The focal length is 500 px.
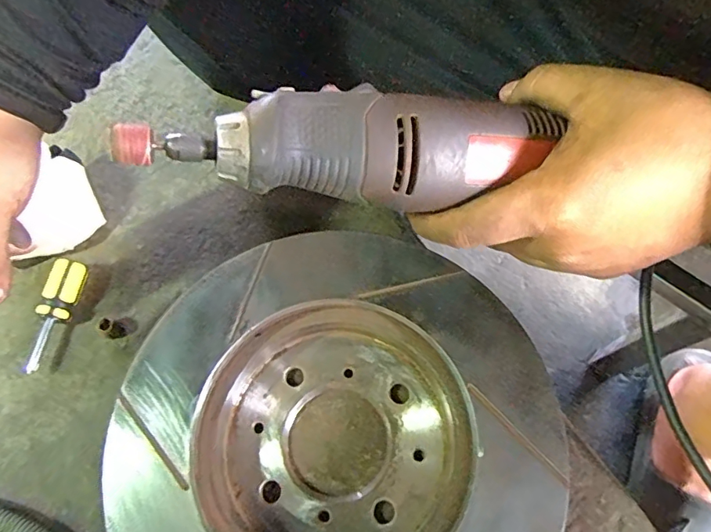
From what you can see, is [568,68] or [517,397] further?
[517,397]

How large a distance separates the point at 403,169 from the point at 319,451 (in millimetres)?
205

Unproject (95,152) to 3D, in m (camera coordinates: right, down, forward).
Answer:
(-0.217, -0.095, 0.418)

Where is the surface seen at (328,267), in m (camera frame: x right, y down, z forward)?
(-0.017, 0.001, 0.323)

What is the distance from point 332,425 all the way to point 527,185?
20.5cm

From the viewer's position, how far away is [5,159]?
0.238 m

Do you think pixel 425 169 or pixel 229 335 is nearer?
pixel 425 169

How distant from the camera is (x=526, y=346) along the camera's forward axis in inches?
11.61

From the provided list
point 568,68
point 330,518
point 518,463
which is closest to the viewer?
point 568,68

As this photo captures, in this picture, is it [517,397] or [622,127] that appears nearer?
[622,127]

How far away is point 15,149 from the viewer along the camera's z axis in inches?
9.52

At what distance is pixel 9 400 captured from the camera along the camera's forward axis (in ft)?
1.124

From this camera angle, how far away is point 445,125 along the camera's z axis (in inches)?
7.79

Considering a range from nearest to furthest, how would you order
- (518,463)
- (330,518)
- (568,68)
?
(568,68), (518,463), (330,518)

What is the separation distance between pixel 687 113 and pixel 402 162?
105 millimetres

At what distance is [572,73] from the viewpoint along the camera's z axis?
208 mm

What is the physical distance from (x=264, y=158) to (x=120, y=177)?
0.923ft

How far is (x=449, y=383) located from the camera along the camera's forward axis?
30.3cm

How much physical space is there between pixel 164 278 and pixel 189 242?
0.033 m

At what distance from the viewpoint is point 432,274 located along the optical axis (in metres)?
0.319

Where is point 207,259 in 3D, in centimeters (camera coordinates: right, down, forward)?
(-11.3, -0.5, 38.1)

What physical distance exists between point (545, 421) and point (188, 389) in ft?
0.678

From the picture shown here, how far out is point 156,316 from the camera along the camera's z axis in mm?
365
